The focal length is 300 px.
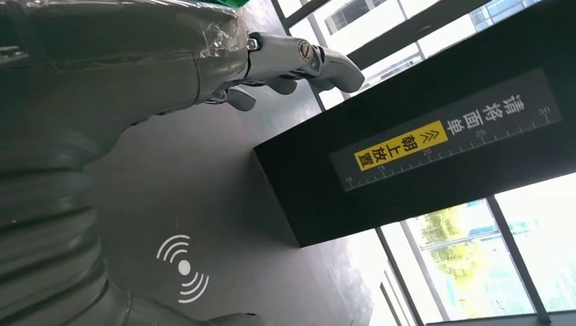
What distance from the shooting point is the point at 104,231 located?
19.8 centimetres
